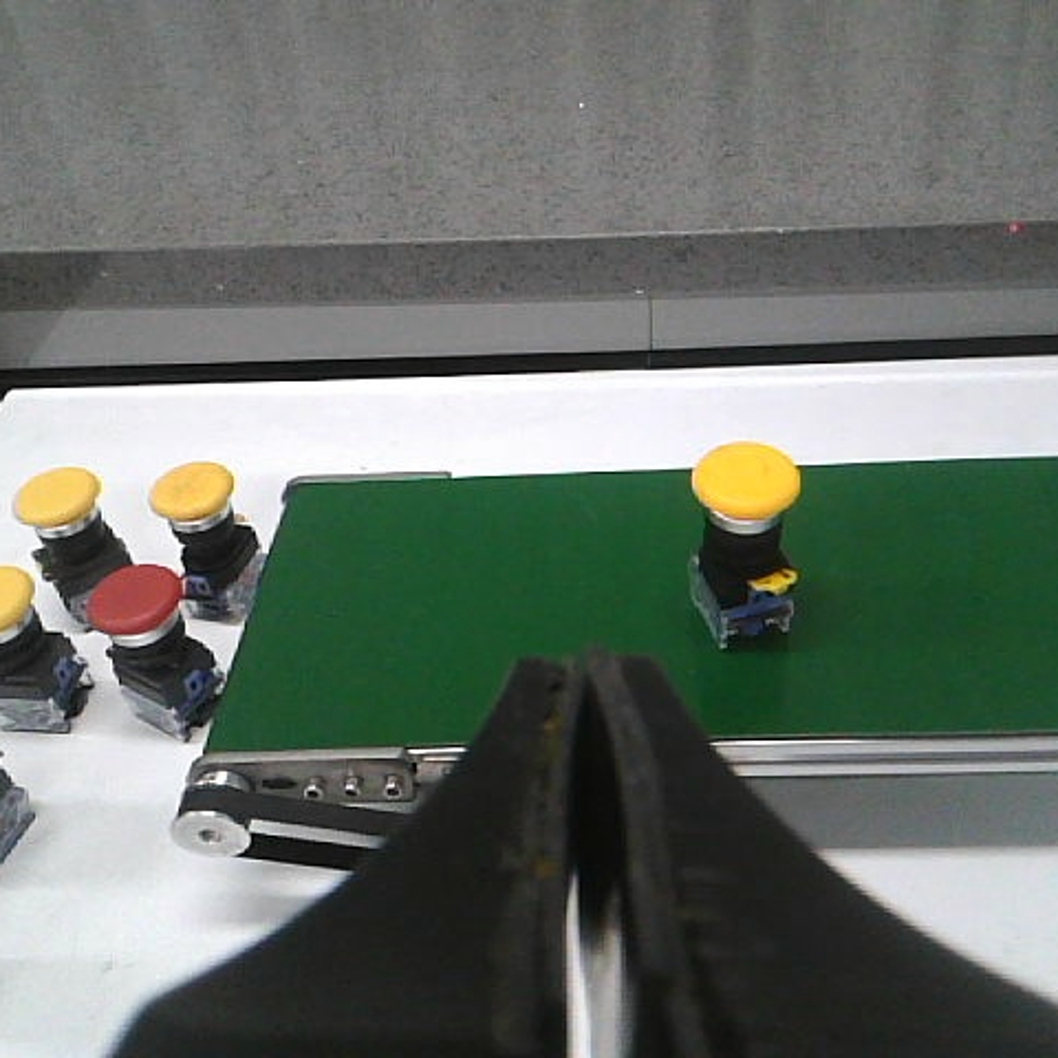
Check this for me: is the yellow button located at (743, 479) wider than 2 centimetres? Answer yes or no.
yes
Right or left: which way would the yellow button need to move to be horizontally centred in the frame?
left
